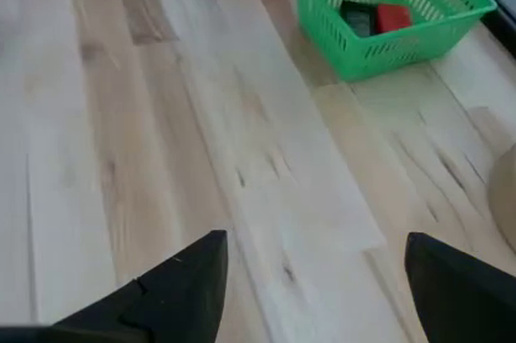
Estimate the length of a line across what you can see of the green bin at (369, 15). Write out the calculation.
Physical size ≈ 17.2 cm
Edges: (300, 23), (494, 2)
Size in the image = sqrt((494 - 300)^2 + (23 - 2)^2) = 195 px
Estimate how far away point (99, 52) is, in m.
0.339
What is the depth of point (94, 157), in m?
0.284
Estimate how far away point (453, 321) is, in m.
0.082
